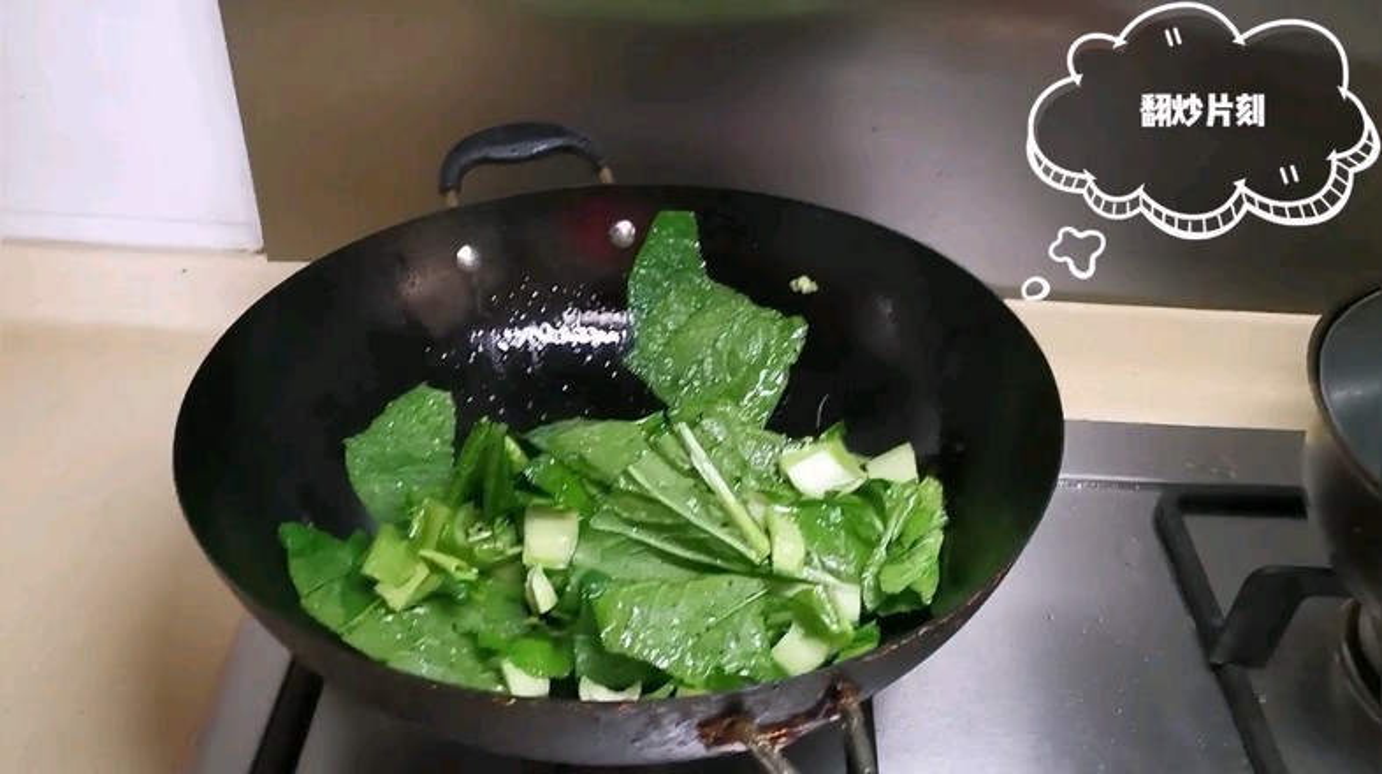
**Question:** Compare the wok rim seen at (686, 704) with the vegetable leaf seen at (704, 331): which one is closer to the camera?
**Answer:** The wok rim.

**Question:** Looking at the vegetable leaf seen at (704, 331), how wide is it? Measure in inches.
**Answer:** 2.4 inches.

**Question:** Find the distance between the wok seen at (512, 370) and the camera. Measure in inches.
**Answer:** 35.4 inches.

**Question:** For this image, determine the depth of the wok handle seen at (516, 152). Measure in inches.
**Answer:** 34.2 inches.

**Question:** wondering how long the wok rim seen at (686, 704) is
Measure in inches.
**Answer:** 11.6 inches.

